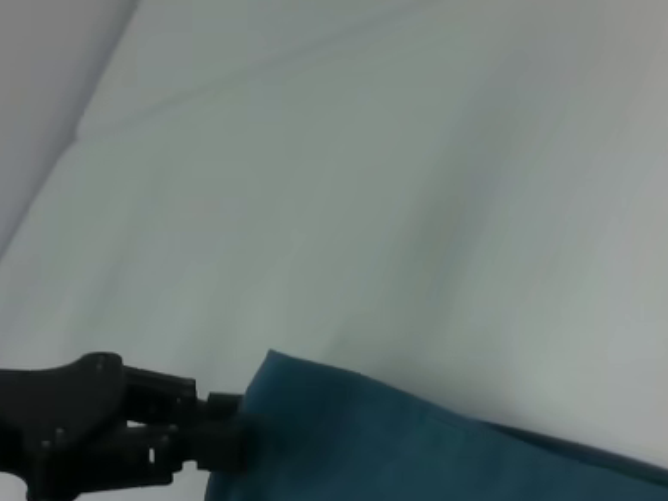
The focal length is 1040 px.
<question>Is it the case that pixel (658, 465) is closer to the camera than pixel (553, 165)?</question>
<answer>Yep</answer>
<question>Is it the case that pixel (404, 93) is closer to the camera than pixel (91, 263)?</question>
<answer>Yep</answer>
<question>Is it the case that pixel (411, 112) is closer to the camera than pixel (174, 7)?</question>
<answer>Yep</answer>
<question>For this image, determine the depth of pixel (121, 167). In millimeters, please. Answer in a sentence.</question>
<answer>Its depth is about 816 mm.</answer>
<question>Give an estimate of the distance between pixel (411, 112) and pixel (121, 167). In millimeters, please. Answer in a sentence.</question>
<answer>I get 349 mm.</answer>
<question>Based on this photo, what's the distance between pixel (174, 7) and pixel (404, 93) in millimeters? Answer in a sentence.</question>
<answer>The distance is about 443 mm.</answer>
